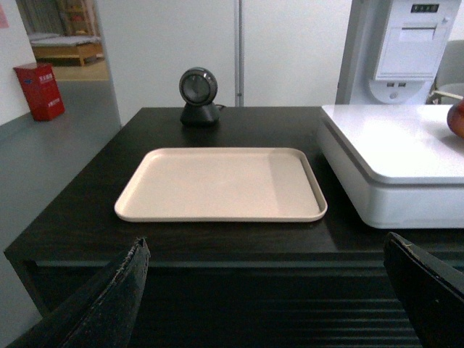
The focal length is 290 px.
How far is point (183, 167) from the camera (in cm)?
53.4
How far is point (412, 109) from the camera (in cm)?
54.6
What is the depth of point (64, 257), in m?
0.36
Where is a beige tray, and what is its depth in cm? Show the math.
Pixel: (185, 184)
Endpoints: (127, 184), (317, 184)
Size in the image = 317 - 127 = 190 px
Actual size ≈ 30.2 cm
Depth = focal length * actual size / size in the image = 290 * 30.2 / 190 = 46.1 cm
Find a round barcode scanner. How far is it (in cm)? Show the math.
Pixel: (197, 83)
Endpoints: (197, 67), (200, 125)
Size in the image = sqrt((200 - 197)^2 + (125 - 67)^2) = 58 px
Actual size ≈ 13.4 cm
Depth = focal length * actual size / size in the image = 290 * 13.4 / 58 = 67.0 cm
